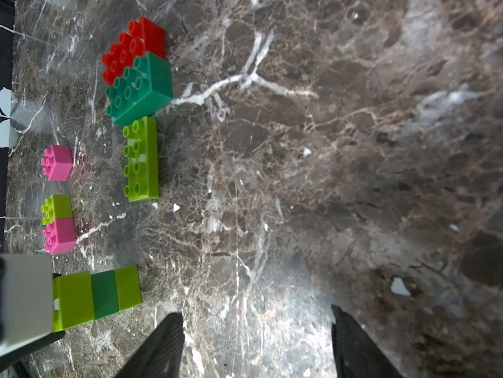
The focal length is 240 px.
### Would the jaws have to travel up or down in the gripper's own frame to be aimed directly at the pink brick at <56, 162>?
Down.

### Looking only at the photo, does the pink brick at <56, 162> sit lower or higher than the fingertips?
Higher.

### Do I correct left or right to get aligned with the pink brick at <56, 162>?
Left.

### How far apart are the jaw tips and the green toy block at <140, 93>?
~6.9 inches.

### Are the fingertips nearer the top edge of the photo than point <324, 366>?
Yes.

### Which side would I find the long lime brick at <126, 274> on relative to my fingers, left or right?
Left.

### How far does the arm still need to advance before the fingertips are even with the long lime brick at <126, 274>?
~3.4 inches.

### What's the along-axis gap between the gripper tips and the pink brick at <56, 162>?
~8.6 inches.

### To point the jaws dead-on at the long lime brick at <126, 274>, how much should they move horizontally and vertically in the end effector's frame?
Left by 4.4 inches, then down by 2.6 inches.

